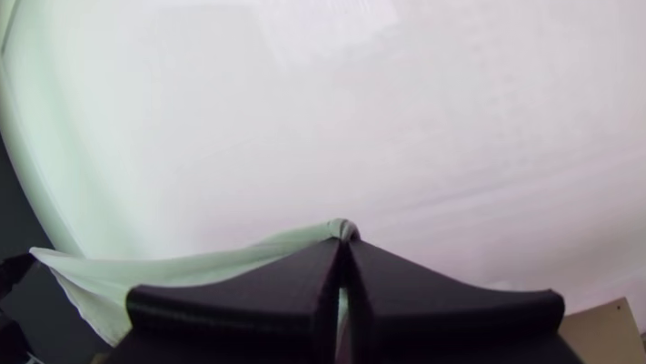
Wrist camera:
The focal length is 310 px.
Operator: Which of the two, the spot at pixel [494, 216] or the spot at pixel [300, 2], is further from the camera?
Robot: spot at pixel [494, 216]
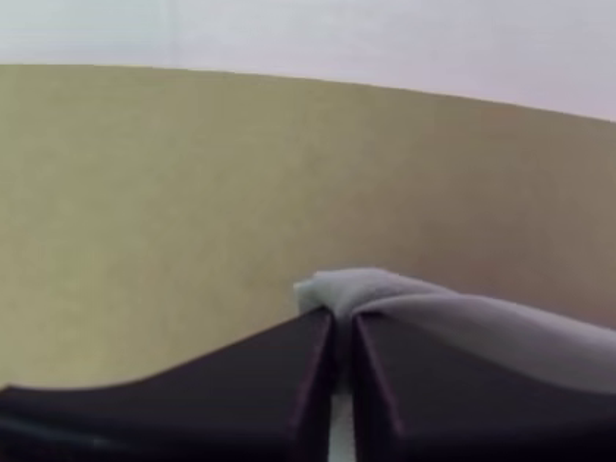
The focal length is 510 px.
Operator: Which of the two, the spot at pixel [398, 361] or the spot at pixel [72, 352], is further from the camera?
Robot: spot at pixel [72, 352]
